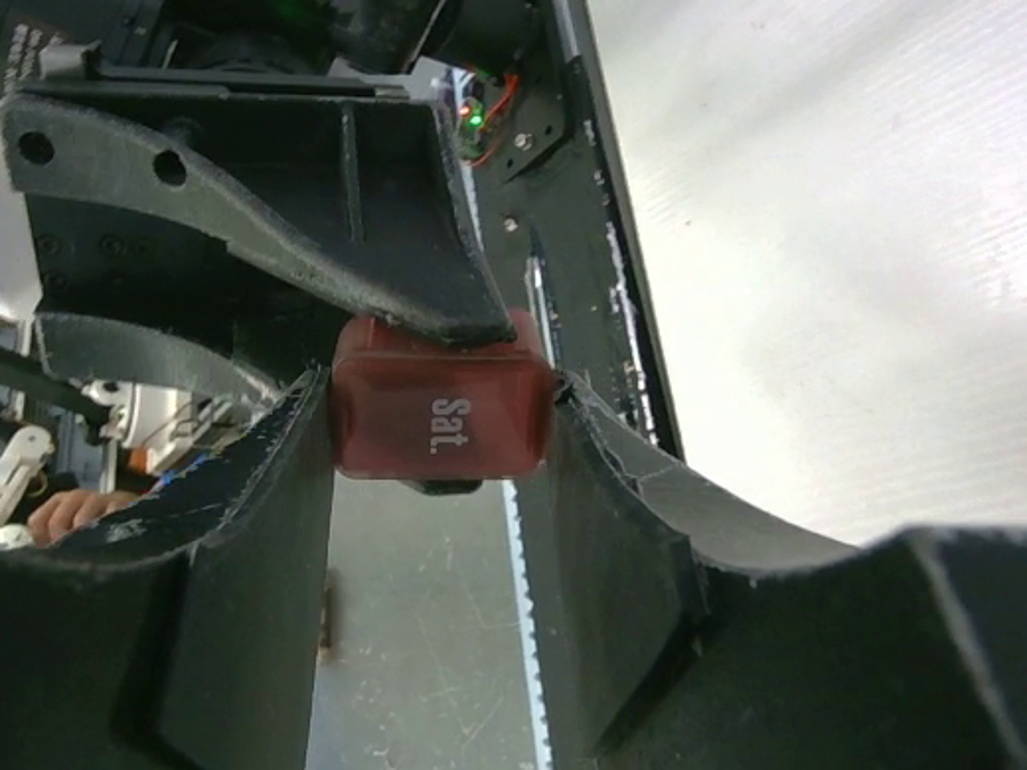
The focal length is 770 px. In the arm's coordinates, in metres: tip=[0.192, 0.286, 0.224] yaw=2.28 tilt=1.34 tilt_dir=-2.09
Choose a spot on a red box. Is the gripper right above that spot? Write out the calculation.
Red box: at (421, 409)
Going straight down, the gripper lands at: (955, 438)
Offset right in the picture: about 0.008 m (measured parallel to the ground, though from here the point appears left of the landing spot)
Offset up in the picture: about -0.006 m (measured parallel to the ground, though from here the point appears above the landing spot)
Picture right, in the arm's axes = (cos(yaw), sin(yaw)) = (cos(2.28), sin(2.28)) = (-0.651, 0.759)
Picture up, in the arm's axes = (-sin(yaw), cos(yaw)) = (-0.759, -0.651)
Move = offset right * picture right + offset up * picture up = 0.008 * (-0.651, 0.759) + (-0.006) * (-0.759, -0.651) = (-0.001, 0.010) m
Target = tip + move = (0.192, 0.286) + (-0.001, 0.010) = (0.191, 0.296) m
Distance to move = sqrt((-0.001)^2 + 0.010^2) = 0.010 m
Lined up (within 0.02 m)? 0.010 < 0.02, so yes
